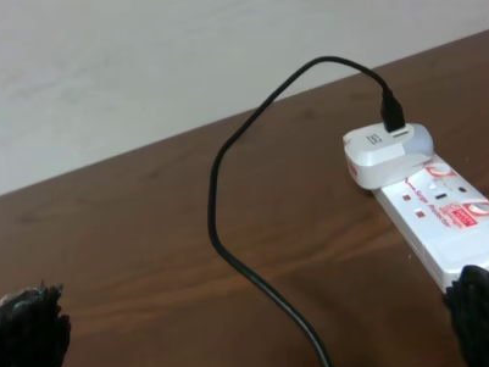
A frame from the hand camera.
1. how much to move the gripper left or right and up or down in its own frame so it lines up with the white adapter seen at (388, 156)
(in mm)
117 mm to the right / 53 mm down
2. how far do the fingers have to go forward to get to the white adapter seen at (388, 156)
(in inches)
Approx. 8.9 in
